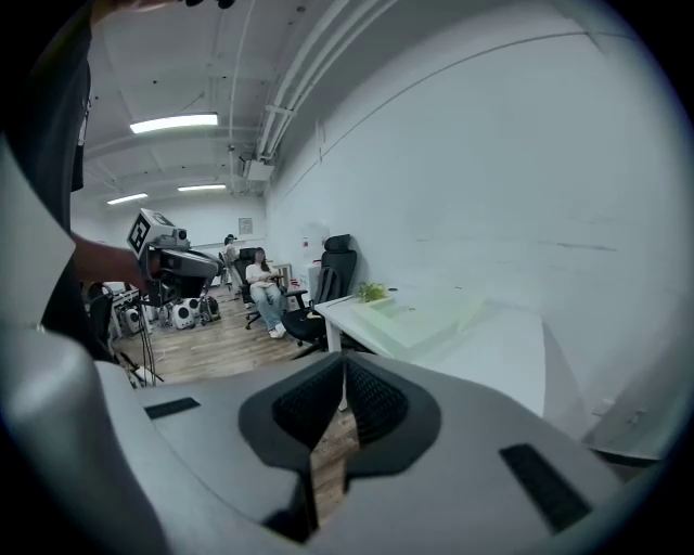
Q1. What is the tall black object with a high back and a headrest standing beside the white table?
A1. It is a black office chair.

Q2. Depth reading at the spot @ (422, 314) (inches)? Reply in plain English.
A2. It's 24.7 inches away.

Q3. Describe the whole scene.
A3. This is a fisheye view of a bright indoor workspace with white walls, a wood-look floor and long ceiling lights. A gripper's jaws fill the foreground, with a white table to the right and someone holding a similar-looking device on the left. Farther back, a person sits in a chair and other equipment stands on the floor.

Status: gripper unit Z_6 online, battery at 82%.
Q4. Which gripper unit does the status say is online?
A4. The gripper unit online is Z_6.

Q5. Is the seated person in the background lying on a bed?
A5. No, they're sitting in a chair.

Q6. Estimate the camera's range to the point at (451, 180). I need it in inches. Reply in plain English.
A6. Roughly 28.3 inches.

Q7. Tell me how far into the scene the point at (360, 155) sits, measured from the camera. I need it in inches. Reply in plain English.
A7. Approximately 48.5 inches.

